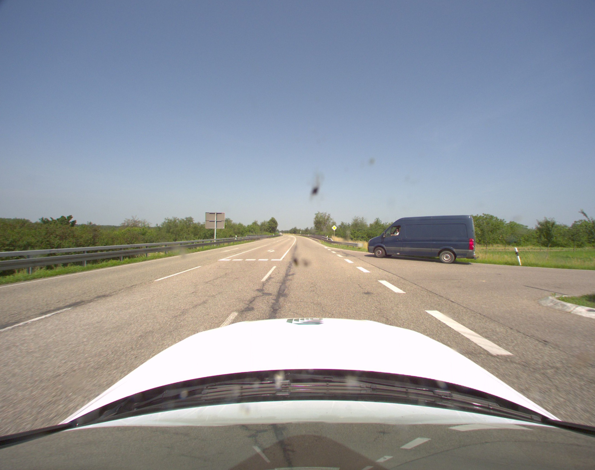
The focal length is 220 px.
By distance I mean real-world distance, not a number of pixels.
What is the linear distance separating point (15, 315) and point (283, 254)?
1157 centimetres

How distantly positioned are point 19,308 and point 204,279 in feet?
12.0

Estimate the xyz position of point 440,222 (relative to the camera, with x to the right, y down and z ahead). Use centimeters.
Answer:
(764, -58, 1223)

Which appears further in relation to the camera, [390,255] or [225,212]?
[225,212]

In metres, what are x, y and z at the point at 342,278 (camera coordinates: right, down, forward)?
(1.30, 1.43, 7.14)

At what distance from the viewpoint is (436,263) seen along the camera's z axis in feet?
35.7

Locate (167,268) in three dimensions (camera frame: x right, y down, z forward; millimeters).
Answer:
(-5589, 1444, 9274)

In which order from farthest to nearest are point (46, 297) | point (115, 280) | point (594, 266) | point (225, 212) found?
point (225, 212) → point (594, 266) → point (115, 280) → point (46, 297)

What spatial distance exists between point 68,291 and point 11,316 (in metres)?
1.82

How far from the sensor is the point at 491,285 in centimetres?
633

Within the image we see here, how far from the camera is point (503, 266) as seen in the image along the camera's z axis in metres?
10.3

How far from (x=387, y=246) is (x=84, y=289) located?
13.8 m

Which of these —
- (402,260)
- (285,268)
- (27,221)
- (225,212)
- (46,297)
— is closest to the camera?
(46,297)

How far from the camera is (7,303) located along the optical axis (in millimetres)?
4752

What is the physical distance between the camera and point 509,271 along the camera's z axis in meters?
8.86

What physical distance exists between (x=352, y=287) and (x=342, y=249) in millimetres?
13661

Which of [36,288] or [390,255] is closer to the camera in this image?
[36,288]

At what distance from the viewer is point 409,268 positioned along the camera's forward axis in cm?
912

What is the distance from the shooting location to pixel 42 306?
4491mm

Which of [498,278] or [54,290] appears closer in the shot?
[54,290]

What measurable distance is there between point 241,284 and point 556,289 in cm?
849

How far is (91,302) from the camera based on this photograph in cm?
477

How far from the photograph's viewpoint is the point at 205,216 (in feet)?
92.2
